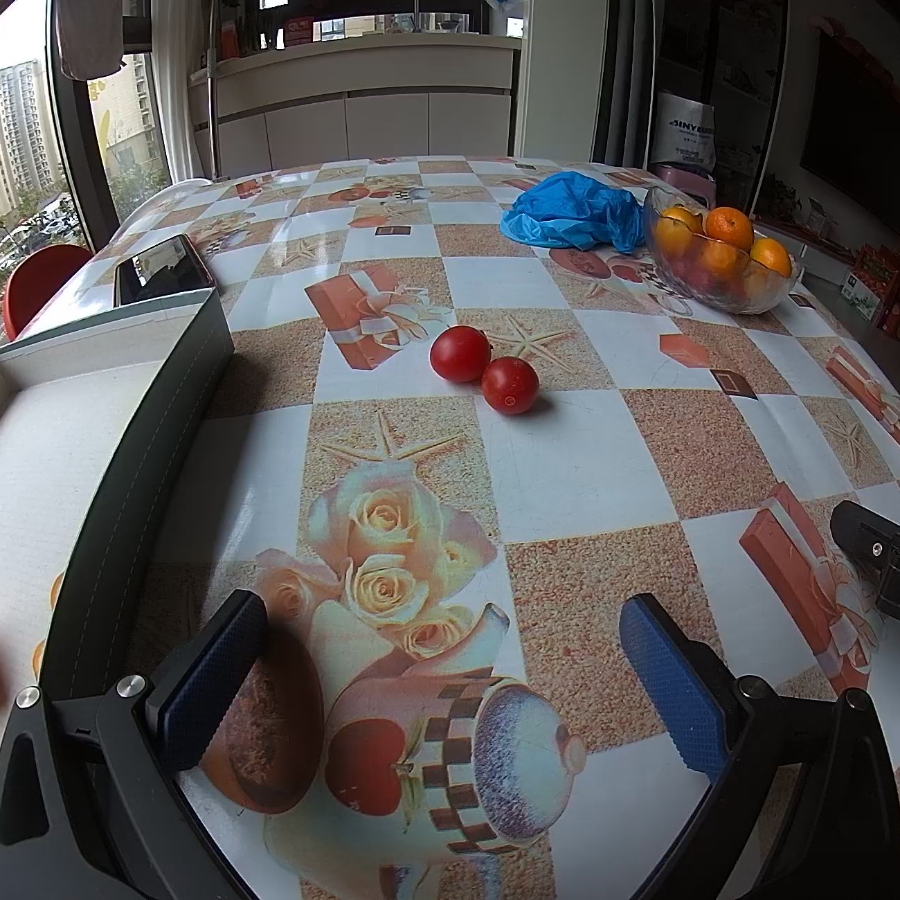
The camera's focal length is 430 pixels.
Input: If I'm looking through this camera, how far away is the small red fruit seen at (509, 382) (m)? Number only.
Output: 0.149
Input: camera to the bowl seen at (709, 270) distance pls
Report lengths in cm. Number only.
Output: 20.6
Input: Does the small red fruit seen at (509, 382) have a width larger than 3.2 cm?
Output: no
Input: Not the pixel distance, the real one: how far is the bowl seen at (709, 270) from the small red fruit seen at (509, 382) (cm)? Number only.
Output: 17.9
